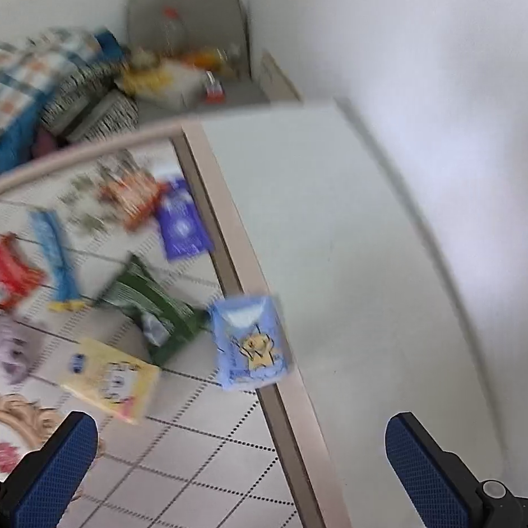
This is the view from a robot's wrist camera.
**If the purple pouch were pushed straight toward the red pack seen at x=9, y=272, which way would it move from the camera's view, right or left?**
left

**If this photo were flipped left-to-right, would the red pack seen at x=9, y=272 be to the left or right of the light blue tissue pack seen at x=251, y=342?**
right

